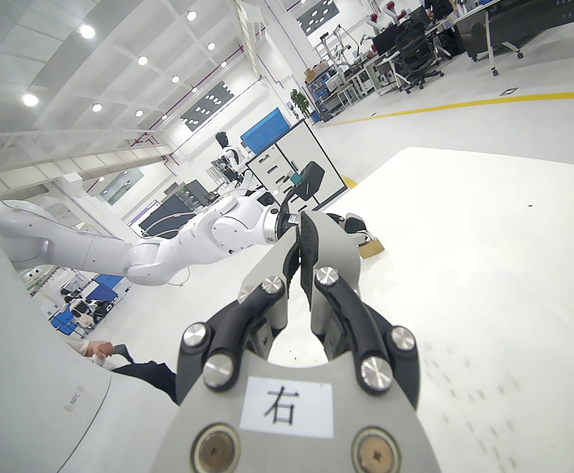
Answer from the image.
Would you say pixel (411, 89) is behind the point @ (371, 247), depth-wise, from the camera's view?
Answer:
yes
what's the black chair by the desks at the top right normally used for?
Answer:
sitting at a desk
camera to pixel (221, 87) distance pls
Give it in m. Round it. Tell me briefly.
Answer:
5.9 metres.
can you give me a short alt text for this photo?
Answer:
a robot gripper reaches over a white table in a bright lab, with a white robot arm beside it.
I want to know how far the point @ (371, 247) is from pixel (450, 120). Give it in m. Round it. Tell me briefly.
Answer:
Estimated: 2.5 metres.
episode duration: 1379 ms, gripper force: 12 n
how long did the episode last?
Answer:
the episode lasted 1379 ms.
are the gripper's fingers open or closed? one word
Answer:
closed
